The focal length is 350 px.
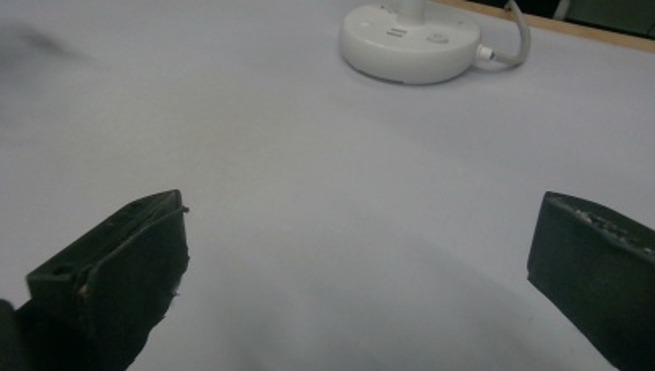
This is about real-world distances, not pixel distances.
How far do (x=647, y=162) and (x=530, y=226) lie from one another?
0.103m

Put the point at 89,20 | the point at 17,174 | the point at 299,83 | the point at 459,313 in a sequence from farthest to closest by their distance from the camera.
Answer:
1. the point at 89,20
2. the point at 299,83
3. the point at 17,174
4. the point at 459,313

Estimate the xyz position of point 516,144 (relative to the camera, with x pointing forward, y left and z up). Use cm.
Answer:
(22.8, -12.1, 2.6)

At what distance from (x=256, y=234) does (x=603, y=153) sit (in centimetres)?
21.8

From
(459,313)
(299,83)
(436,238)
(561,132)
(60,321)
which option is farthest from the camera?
(299,83)

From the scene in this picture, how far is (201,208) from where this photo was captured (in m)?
0.188

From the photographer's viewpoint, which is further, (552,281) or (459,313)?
(459,313)

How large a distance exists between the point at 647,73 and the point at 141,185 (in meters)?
0.397

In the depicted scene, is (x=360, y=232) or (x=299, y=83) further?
(x=299, y=83)

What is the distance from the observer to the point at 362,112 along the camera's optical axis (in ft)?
0.834

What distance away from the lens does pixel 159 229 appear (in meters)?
0.073

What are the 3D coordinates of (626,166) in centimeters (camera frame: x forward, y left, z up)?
(21.3, -17.9, 1.2)

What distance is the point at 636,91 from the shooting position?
0.276 meters

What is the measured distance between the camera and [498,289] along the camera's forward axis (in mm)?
155

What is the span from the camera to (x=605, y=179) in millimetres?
205

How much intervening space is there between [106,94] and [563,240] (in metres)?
0.308

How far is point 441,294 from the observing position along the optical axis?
15.3 centimetres

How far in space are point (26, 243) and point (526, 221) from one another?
0.252 metres

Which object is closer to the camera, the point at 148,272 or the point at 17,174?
the point at 148,272

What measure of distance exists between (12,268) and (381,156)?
198 millimetres

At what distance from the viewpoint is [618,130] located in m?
0.240

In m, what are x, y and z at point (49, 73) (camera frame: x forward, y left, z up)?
(0.293, 0.237, 0.096)

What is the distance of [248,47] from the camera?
332 millimetres
